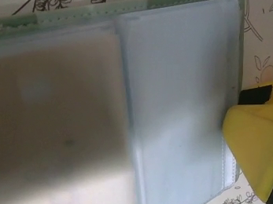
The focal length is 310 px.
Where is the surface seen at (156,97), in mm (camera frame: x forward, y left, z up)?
(123, -8, 2)

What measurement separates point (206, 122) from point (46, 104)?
0.08 m

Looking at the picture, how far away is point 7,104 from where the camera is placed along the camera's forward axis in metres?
0.09

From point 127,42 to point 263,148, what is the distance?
66mm

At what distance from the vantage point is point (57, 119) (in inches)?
3.83

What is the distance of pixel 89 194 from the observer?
11.0 cm

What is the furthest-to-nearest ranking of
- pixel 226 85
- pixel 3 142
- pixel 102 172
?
pixel 226 85 → pixel 102 172 → pixel 3 142

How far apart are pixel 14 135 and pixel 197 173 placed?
0.310 ft

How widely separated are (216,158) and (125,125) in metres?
0.07

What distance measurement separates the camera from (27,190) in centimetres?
9.5

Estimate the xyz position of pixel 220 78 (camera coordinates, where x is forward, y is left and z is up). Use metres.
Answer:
(0.147, -0.039, 0.011)

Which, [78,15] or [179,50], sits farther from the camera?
[179,50]

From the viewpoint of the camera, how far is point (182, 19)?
125mm

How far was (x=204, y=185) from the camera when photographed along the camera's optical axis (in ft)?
0.53

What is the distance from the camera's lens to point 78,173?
0.345 feet

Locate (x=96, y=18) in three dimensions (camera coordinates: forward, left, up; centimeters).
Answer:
(10.5, 1.4, 2.8)

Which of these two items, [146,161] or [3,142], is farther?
[146,161]

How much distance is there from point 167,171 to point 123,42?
0.202 ft

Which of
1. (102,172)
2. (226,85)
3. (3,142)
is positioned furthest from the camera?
(226,85)

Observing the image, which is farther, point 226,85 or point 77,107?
point 226,85

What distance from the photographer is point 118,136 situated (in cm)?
11.3

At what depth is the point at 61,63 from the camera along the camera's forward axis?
96 mm

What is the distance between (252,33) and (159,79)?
0.230 ft
